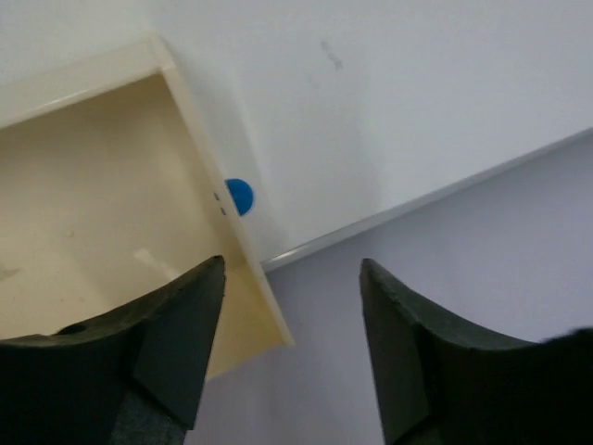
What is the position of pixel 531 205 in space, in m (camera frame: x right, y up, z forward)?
(0.193, 0.013, 0.306)

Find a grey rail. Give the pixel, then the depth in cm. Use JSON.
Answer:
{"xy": [426, 199], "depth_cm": 28.4}

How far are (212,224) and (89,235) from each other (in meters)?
0.07

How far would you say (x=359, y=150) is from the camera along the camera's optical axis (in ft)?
0.77

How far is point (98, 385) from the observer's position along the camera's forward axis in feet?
0.21

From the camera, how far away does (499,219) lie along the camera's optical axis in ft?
0.98

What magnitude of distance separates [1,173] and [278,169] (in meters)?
0.14

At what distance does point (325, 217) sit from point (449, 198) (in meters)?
0.13

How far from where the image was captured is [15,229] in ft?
0.60

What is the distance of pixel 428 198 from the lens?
0.28m

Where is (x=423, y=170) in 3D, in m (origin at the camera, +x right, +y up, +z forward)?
(0.087, 0.036, 0.263)

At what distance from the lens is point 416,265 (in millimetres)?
283

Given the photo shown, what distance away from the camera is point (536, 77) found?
9.98 inches

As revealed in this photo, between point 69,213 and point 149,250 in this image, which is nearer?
point 69,213

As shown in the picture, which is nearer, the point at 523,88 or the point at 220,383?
the point at 220,383

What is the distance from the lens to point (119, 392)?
69 millimetres

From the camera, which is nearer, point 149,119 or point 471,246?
point 149,119

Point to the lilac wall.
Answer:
[482,278]

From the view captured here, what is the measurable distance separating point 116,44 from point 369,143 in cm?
14.8
